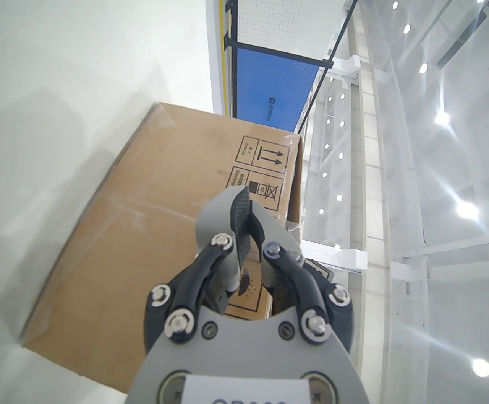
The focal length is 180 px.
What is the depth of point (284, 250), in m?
0.088
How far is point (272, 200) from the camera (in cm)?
15.5
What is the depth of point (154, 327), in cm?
6.2
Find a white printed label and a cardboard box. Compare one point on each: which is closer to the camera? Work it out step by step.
White printed label: at (201, 389), depth ≈ 4.4 cm
Cardboard box: at (133, 237), depth ≈ 13.5 cm
Compare the depths: 4.4 < 13.5
Closer: white printed label
